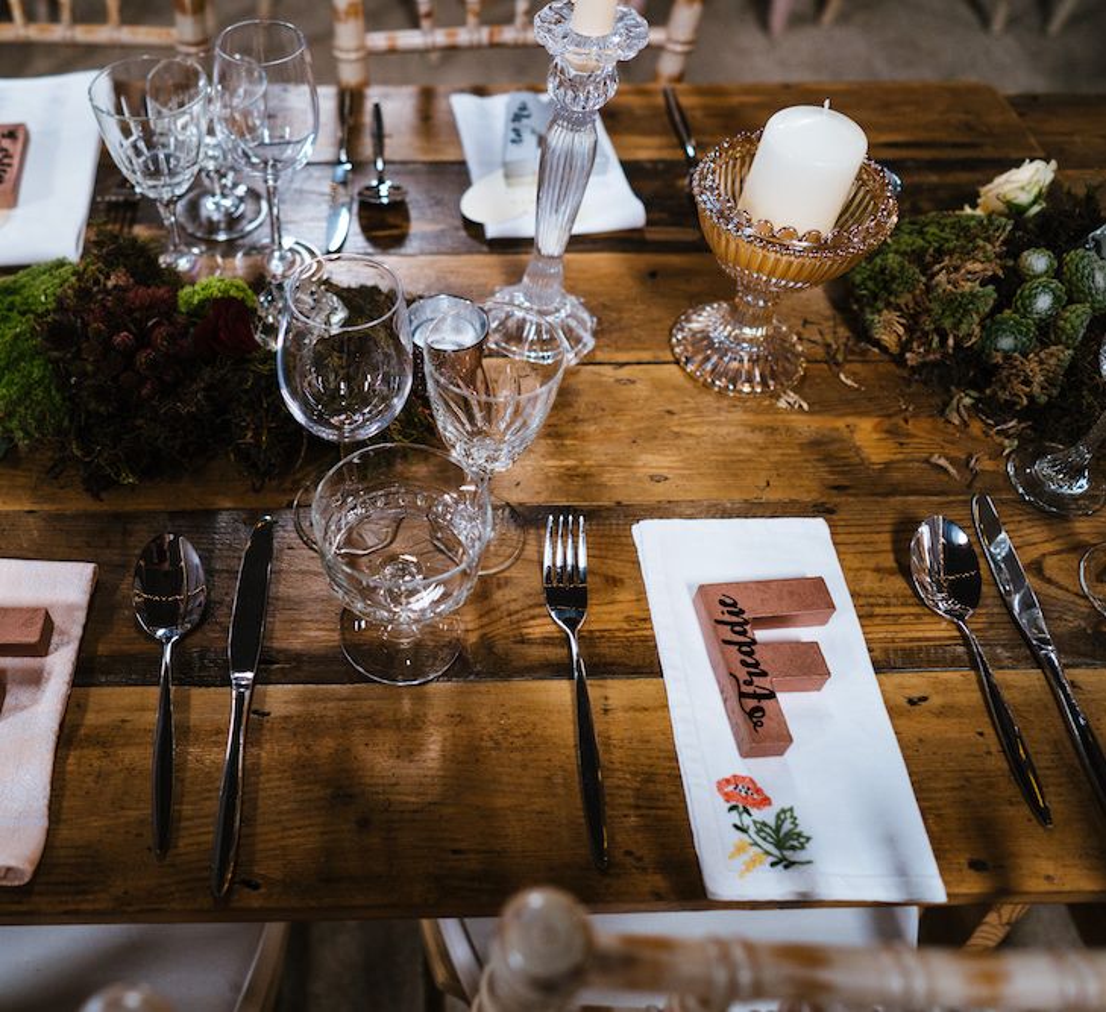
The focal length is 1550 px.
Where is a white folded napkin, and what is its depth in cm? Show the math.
Pixel: (827, 730)
Opposite edges: (700, 521), (851, 900)
Size in the image = √((851 - 700)² + (900 - 521)²) = 408 px
Physical size ≈ 21.3 cm
Distance from the camera = focal length · physical size / size in the image = 1550 · 21.3 / 408 = 80.9 cm
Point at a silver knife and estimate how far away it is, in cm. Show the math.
Pixel: (241, 692)
Opposite edges: (217, 895), (263, 516)
Size in the image = √((263 - 217)² + (895 - 516)²) = 382 px
Physical size ≈ 20.2 cm
Distance from the camera = focal length · physical size / size in the image = 1550 · 20.2 / 382 = 82.0 cm
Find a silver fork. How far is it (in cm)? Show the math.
Pixel: (569, 622)
Opposite edges: (557, 516), (603, 868)
Size in the image = √((603 - 557)² + (868 - 516)²) = 355 px
Physical size ≈ 19.7 cm
Distance from the camera = focal length · physical size / size in the image = 1550 · 19.7 / 355 = 86.0 cm
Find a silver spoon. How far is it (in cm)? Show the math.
Pixel: (167, 622)
Opposite edges: (158, 856), (170, 534)
Size in the image = √((170 - 158)² + (856 - 534)²) = 322 px
Physical size ≈ 17.4 cm
Distance from the camera = focal length · physical size / size in the image = 1550 · 17.4 / 322 = 83.8 cm
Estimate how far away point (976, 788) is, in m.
0.808
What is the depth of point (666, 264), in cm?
107.0
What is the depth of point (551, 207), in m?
0.973
